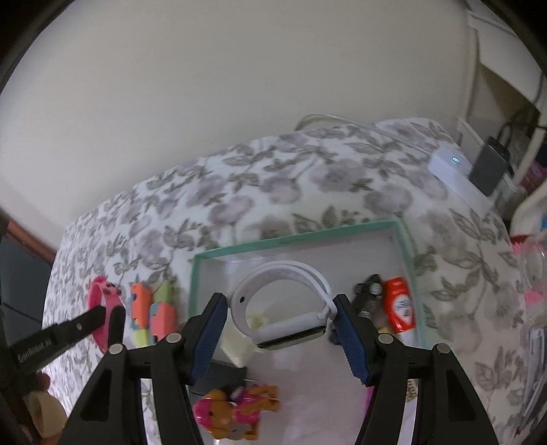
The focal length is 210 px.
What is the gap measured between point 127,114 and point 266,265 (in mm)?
448

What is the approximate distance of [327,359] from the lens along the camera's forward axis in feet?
0.566

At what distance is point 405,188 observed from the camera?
0.233 meters

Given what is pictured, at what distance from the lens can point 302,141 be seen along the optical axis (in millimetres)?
322

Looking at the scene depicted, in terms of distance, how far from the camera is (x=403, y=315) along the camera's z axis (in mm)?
154

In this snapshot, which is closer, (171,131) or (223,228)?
(223,228)

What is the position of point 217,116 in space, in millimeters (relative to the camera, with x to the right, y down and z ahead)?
(-113, -234, 338)

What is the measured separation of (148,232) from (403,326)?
1.293ft

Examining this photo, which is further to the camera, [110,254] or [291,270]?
[110,254]

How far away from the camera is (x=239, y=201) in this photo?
0.293m

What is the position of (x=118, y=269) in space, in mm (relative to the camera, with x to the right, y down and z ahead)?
(-297, 54, 311)

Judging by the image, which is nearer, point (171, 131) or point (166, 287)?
point (166, 287)

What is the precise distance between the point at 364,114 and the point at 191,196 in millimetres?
355

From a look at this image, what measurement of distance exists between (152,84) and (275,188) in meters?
0.315

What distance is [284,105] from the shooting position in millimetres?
324

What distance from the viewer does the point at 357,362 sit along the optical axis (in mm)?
73

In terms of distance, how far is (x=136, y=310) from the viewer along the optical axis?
0.234m

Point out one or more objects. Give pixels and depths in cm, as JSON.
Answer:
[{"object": "black toy car", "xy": [368, 294], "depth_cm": 16.7}, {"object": "white watch", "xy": [284, 308], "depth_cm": 20.7}, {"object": "red-and-white packet", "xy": [400, 305], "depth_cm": 15.9}]
